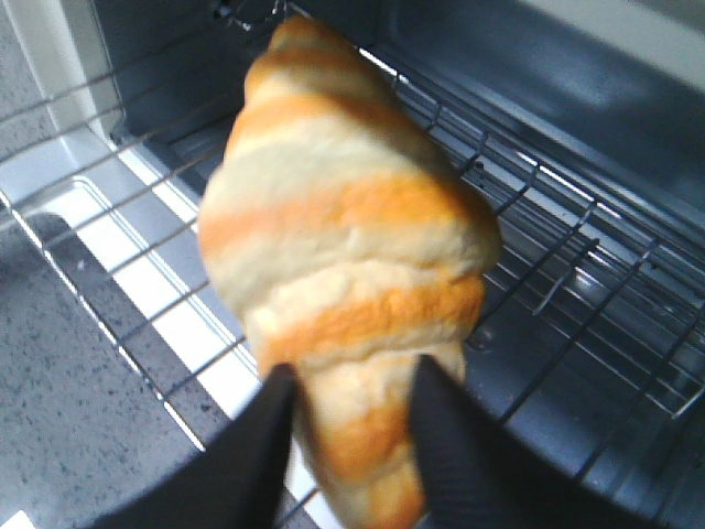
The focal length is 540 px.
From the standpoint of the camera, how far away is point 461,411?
89mm

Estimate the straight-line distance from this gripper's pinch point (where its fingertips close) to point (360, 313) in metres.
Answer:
0.019

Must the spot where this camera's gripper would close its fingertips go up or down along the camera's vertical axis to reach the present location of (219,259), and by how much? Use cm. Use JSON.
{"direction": "up", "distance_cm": 3.0}

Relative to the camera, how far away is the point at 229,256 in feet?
0.426

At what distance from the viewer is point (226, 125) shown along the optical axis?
0.922 ft

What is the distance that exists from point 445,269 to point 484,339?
0.108 m

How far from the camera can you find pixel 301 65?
0.523 ft

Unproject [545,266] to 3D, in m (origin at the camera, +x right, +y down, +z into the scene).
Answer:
(0.090, 0.006, 0.259)

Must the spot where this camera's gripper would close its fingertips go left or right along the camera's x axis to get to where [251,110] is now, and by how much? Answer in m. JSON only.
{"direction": "left", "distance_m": 0.031}

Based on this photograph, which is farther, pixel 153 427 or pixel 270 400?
pixel 153 427

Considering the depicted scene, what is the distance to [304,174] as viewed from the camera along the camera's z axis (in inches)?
5.27

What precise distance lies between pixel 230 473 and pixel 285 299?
5.4 cm

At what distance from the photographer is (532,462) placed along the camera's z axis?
0.075 meters

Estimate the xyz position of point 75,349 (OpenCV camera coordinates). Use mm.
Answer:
(-122, 42, 236)

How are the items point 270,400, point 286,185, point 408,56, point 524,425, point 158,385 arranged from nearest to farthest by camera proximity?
point 270,400 → point 286,185 → point 524,425 → point 158,385 → point 408,56

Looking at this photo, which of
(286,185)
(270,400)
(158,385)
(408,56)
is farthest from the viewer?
(408,56)

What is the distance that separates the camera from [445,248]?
131 mm

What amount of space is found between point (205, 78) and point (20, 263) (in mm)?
126

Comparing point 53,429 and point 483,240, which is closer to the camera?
point 483,240

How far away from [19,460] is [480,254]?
189mm

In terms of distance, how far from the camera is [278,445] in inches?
3.36

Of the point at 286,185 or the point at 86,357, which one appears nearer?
the point at 286,185

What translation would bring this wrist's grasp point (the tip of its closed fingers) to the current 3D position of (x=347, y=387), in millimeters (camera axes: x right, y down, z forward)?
(-3, -2, 2)

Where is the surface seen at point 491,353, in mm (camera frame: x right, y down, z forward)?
(57, 42, 226)

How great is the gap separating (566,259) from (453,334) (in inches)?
6.13

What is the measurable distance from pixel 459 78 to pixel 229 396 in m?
0.221

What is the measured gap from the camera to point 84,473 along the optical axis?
204 mm
